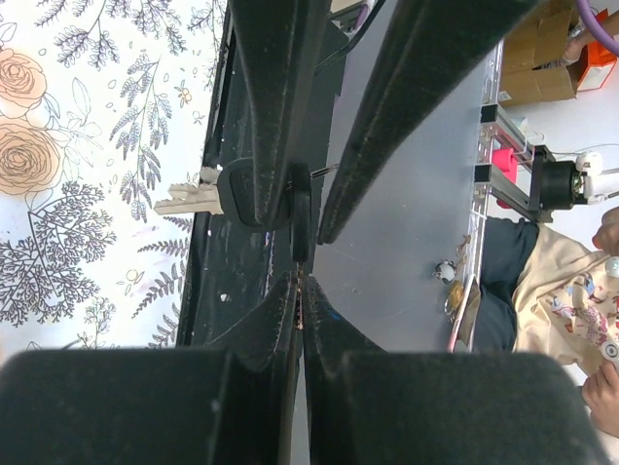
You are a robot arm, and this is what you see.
pixel x=504, y=137 distance from viewpoint: 719mm
depth reading for pixel x=124, y=214: 239mm
depth of pixel x=470, y=165: 650mm
farther item, pixel x=191, y=218 vs pixel x=52, y=253: Pixel x=191, y=218
range pixel x=211, y=164 to pixel x=504, y=137: 630mm
